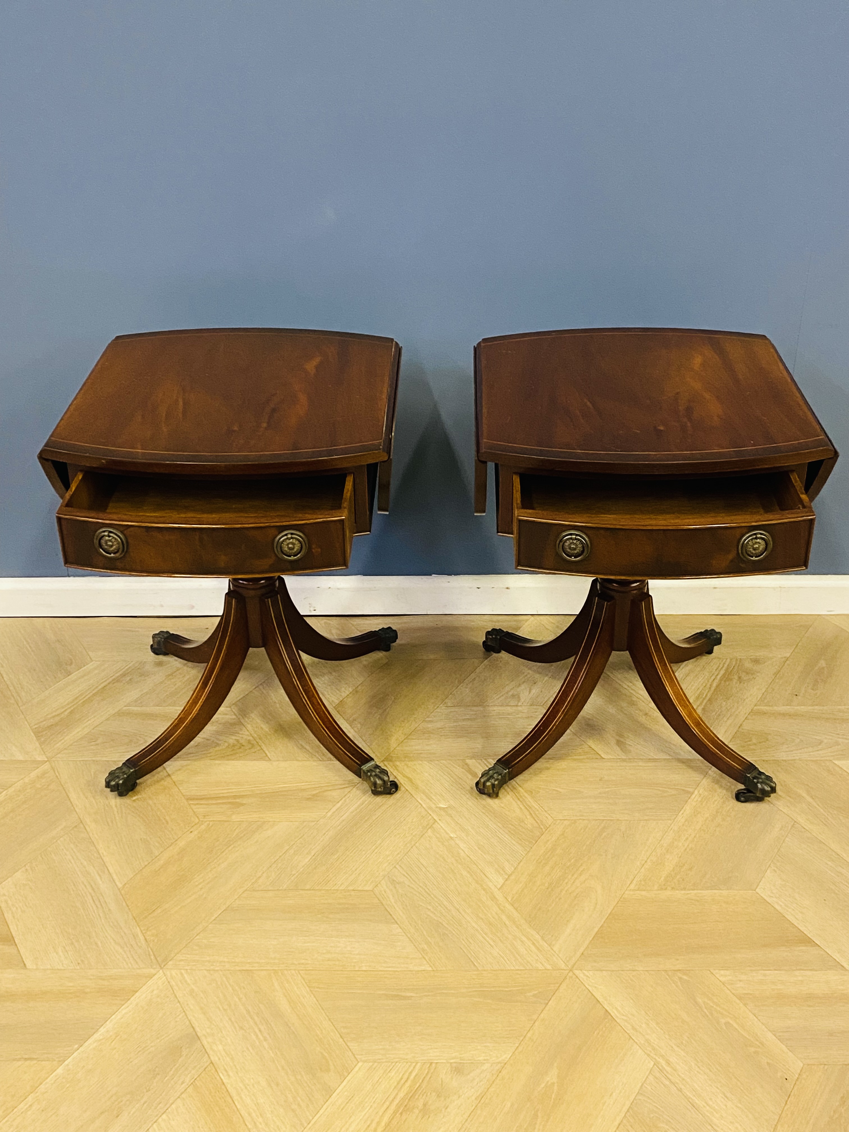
The real-world width of the mahogany table located at [641, 499] is close to 0.45 m.
The physical length of the drawer front located at [661, 548] comes to roughly 0.37 m.
The real-world length of the open drawer located at [662, 524] comes to approximately 0.38 m.
